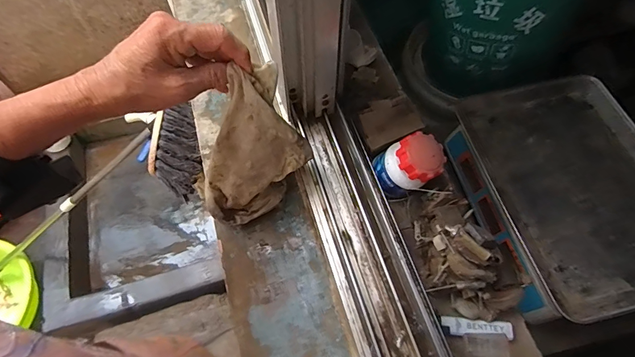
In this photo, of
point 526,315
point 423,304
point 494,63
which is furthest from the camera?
point 494,63

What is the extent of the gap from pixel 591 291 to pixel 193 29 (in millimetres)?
501

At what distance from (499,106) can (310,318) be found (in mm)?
412

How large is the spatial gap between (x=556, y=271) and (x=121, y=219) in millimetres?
1409

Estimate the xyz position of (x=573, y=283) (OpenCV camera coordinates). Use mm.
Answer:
(303, 124, 442)

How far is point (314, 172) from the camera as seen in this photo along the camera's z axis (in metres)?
0.447

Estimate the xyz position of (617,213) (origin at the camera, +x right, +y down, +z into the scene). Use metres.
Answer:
(0.384, 0.044, 0.477)

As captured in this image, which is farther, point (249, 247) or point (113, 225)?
point (113, 225)

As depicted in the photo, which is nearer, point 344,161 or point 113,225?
point 344,161

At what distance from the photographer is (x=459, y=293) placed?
1.312 feet

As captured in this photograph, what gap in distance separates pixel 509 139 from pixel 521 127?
0.030 metres

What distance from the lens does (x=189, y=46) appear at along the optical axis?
29.5 centimetres

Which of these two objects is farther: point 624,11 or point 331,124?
point 624,11

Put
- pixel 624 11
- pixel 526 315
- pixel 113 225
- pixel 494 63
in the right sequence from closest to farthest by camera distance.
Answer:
pixel 526 315, pixel 494 63, pixel 624 11, pixel 113 225

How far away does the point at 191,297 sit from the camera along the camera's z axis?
46.17 inches

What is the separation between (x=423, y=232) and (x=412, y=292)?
70 millimetres

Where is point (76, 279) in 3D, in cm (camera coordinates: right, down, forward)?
(-85.2, 35.8, 133.5)

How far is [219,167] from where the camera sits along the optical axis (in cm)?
40.4

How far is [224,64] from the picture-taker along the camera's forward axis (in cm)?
32.4

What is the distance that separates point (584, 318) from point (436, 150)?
0.246 m

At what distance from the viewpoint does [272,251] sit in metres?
0.450

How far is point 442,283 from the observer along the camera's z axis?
387 millimetres

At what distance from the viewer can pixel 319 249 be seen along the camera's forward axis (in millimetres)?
441
